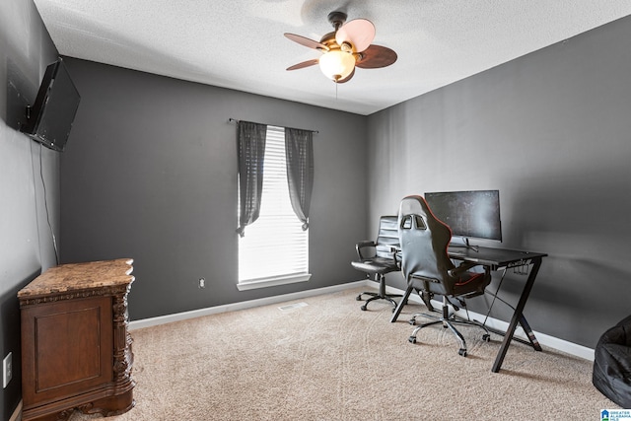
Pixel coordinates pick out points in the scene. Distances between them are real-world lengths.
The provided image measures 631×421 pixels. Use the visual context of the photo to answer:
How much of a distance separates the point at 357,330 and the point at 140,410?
1.96 meters

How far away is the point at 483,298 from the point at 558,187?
4.44 feet

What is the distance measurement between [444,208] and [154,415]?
9.99 feet

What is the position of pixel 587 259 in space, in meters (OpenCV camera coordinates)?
(2.28, 0.41, 2.60)

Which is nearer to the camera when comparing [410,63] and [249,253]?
[410,63]

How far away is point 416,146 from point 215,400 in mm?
3614

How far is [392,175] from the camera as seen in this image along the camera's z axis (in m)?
4.54

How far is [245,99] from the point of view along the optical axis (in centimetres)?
396

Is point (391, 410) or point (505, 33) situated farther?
point (505, 33)

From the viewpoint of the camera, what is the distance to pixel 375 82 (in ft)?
11.9

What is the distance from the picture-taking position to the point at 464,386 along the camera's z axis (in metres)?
2.18

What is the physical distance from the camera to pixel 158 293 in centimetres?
340

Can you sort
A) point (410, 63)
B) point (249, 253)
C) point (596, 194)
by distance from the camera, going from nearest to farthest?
point (596, 194), point (410, 63), point (249, 253)

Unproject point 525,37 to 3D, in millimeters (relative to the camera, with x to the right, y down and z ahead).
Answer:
(1834, -1503, 2697)

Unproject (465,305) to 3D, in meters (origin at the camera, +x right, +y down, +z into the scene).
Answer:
(1.63, 1.03, 3.36)

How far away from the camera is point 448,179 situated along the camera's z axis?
12.3ft

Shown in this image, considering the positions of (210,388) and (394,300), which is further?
(394,300)

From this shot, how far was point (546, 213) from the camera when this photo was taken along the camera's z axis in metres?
2.85

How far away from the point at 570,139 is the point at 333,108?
2.93 m

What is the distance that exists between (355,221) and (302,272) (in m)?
1.20

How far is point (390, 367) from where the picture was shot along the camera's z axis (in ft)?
8.04

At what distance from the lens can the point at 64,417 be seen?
73.4 inches

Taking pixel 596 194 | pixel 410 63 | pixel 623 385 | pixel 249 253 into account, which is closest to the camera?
pixel 623 385
